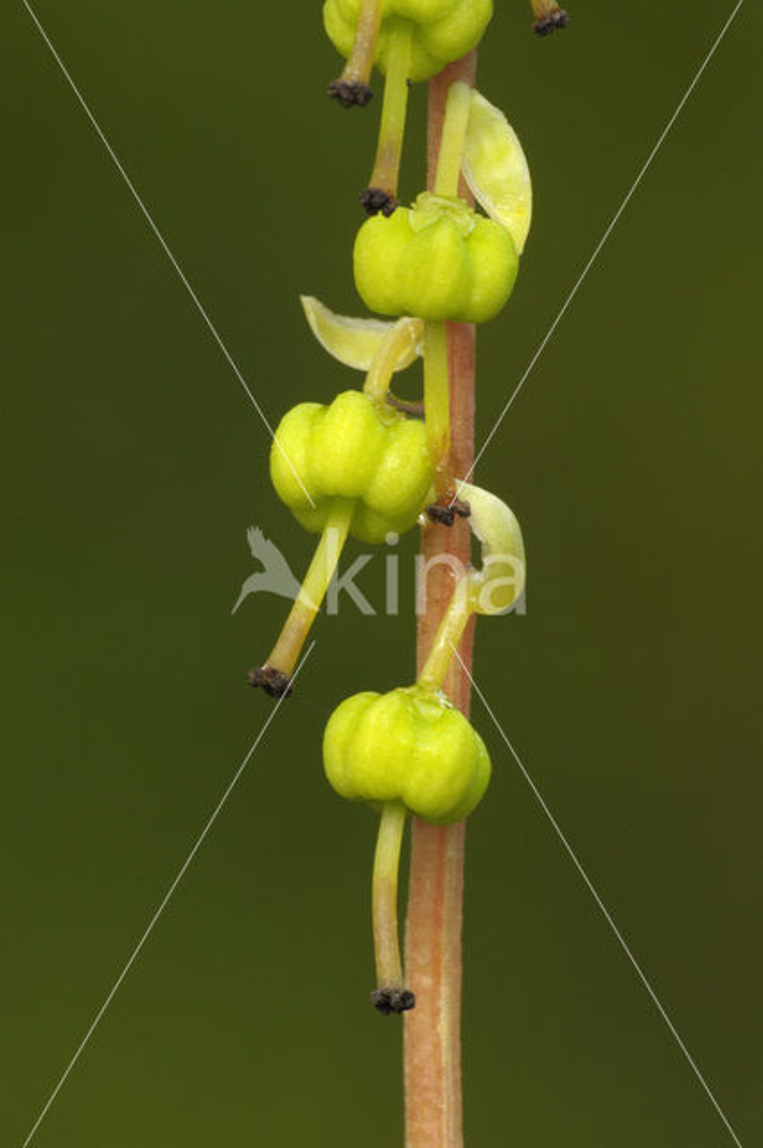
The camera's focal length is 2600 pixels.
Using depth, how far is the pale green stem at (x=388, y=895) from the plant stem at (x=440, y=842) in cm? about 0.4 centimeters
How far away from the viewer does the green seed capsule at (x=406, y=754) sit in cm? about 9.1 centimeters
